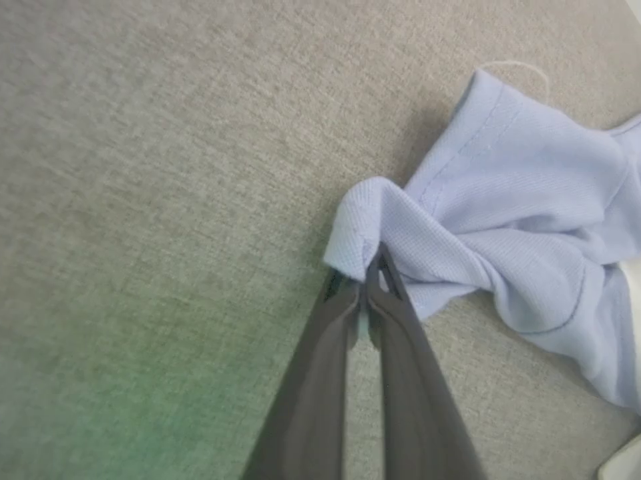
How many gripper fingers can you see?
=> I can see two gripper fingers.
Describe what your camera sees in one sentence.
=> A dark two-fingered gripper is holding the end of a crumpled pale blue cloth above a greyish-beige surface.
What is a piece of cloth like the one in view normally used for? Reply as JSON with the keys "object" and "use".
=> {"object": "cloth", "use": "wiping or drying things"}
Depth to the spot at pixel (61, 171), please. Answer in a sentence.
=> Looking through the camera, the spot at pixel (61, 171) is about 81 mm away.
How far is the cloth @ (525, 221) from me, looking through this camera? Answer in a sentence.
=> Along the camera's viewing axis, the cloth @ (525, 221) is 113 mm out.
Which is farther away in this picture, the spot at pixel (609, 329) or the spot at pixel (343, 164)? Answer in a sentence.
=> From the camera's viewpoint, the farther of the spot at pixel (609, 329) and the spot at pixel (343, 164) is the spot at pixel (609, 329).
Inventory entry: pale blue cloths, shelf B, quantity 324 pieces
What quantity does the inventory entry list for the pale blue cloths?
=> The entry lists 324 pieces.
